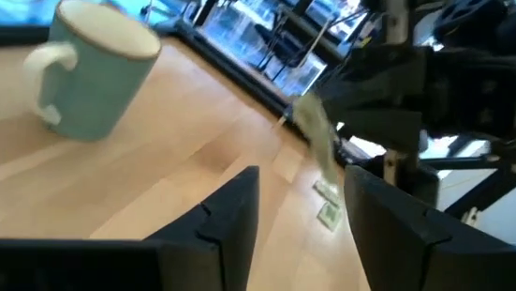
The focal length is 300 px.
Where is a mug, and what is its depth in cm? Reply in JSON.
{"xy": [86, 69], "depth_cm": 26.6}
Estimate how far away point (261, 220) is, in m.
0.390
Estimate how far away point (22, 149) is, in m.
0.271
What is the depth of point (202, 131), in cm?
46.4
